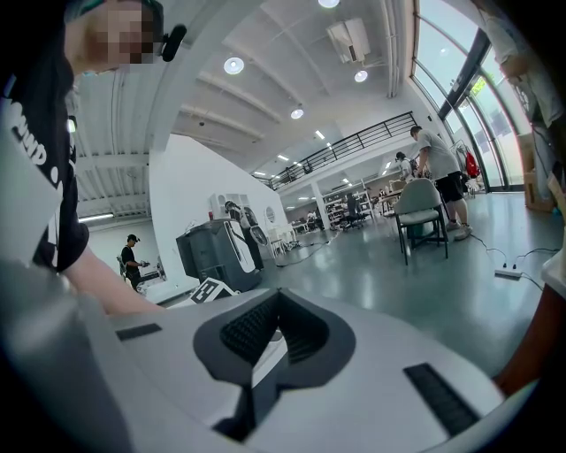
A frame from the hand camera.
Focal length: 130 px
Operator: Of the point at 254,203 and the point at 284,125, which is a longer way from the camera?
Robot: point at 284,125
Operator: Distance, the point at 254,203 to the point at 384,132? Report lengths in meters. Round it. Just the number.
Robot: 5.7
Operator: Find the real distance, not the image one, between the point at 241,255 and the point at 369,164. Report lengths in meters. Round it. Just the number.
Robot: 6.2
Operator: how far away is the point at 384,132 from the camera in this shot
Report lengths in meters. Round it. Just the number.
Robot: 3.9
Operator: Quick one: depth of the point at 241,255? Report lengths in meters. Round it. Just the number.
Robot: 1.7
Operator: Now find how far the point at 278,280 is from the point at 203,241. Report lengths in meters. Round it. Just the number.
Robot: 1.1
